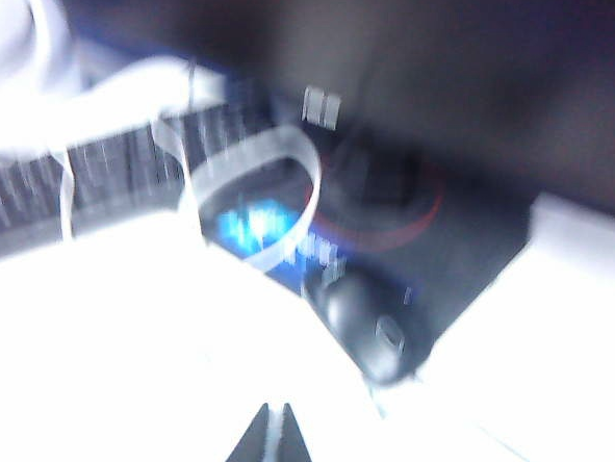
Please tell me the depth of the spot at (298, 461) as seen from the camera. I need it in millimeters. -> 79 mm
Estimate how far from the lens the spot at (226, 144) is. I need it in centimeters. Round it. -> 52 cm
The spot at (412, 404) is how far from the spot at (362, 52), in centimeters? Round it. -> 23 cm
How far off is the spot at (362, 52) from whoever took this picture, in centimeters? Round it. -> 29 cm
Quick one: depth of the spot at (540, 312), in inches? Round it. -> 14 in
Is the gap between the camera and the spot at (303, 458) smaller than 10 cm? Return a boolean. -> true
